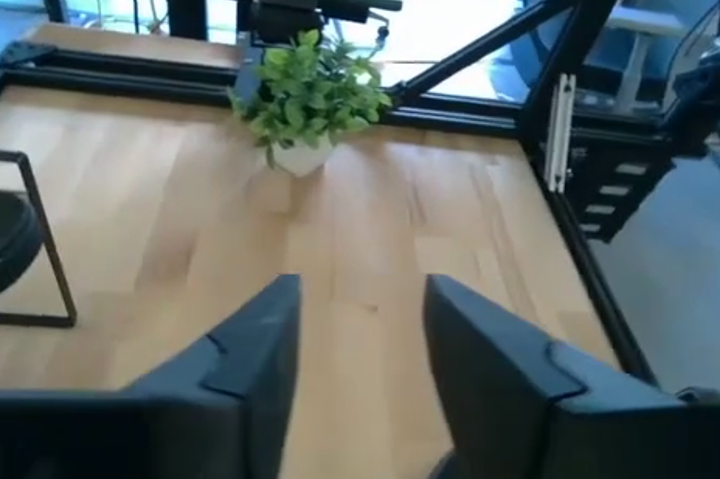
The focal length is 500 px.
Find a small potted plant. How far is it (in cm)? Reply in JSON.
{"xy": [320, 98], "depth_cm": 52.4}
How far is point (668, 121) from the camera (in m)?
0.768
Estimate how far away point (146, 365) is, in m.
0.428
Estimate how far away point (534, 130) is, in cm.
72.6
